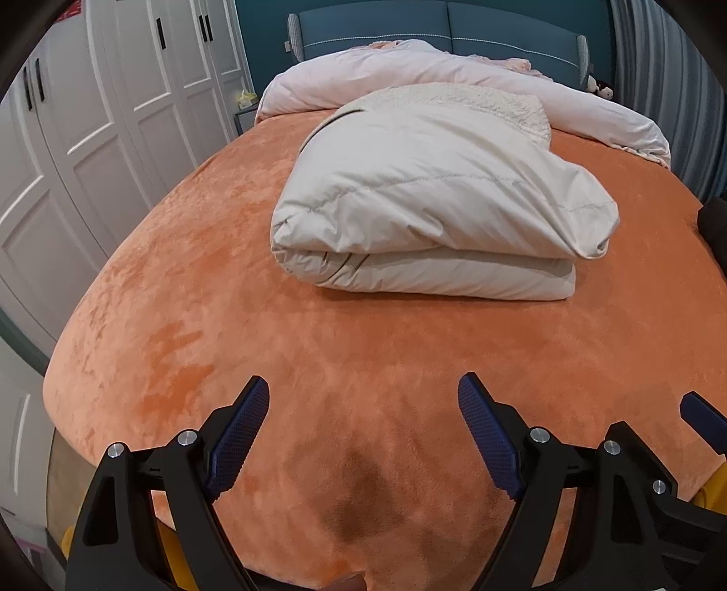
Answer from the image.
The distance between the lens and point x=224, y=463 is 0.067 meters.
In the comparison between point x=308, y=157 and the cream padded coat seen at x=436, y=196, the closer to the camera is the cream padded coat seen at x=436, y=196.
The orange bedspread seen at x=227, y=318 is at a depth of 0.243 meters.
